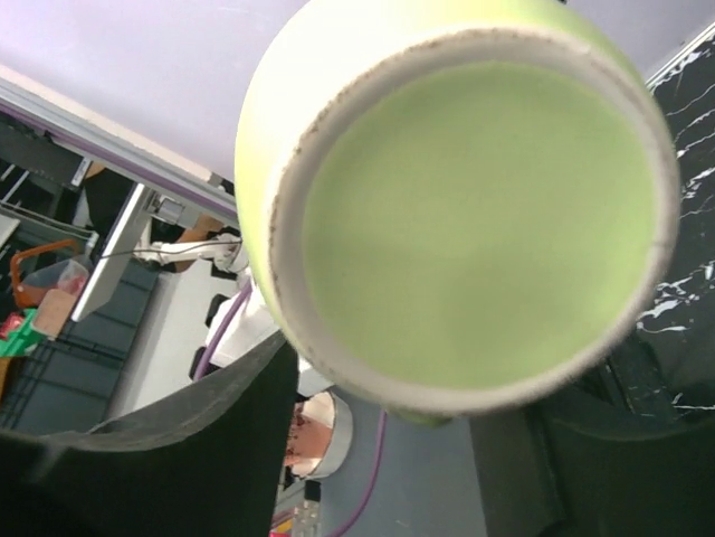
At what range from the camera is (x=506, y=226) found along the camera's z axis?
0.210 ft

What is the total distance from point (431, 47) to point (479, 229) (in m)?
0.023

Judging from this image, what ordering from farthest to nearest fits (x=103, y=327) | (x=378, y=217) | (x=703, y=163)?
(x=103, y=327)
(x=703, y=163)
(x=378, y=217)

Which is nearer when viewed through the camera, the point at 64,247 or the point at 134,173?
the point at 134,173

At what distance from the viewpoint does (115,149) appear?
2.053ft

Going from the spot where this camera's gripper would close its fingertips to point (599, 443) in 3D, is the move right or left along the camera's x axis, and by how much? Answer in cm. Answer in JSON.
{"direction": "right", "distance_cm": 2.2}

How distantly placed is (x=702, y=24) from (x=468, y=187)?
0.655 metres

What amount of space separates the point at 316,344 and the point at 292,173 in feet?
0.076

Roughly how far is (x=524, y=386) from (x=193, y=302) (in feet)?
8.521

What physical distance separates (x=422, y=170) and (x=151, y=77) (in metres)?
0.619

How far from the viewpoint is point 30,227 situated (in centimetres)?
274.9

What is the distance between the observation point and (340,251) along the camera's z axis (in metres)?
0.063

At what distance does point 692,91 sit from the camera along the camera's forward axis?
18.64 inches

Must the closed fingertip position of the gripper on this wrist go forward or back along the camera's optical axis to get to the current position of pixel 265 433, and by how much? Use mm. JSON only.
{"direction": "back", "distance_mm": 38}

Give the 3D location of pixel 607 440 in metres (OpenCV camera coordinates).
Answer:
(0.031, 0.021, 0.058)

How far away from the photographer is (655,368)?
392mm

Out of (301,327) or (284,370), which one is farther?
(284,370)

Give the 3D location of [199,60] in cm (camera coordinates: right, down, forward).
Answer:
(-18.2, -23.9, 57.1)

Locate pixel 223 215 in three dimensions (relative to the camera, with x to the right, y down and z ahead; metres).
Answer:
(-0.189, -0.075, 0.701)

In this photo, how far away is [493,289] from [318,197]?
0.088 feet

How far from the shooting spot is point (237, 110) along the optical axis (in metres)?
0.610

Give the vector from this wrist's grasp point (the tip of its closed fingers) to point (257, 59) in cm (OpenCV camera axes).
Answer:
(-12.1, -26.0, 41.6)

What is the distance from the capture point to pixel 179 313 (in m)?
2.446

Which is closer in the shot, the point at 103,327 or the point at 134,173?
the point at 134,173

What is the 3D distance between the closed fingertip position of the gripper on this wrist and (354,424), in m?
0.640

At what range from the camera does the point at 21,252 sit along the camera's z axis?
2.544m

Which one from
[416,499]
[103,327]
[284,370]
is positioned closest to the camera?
[284,370]
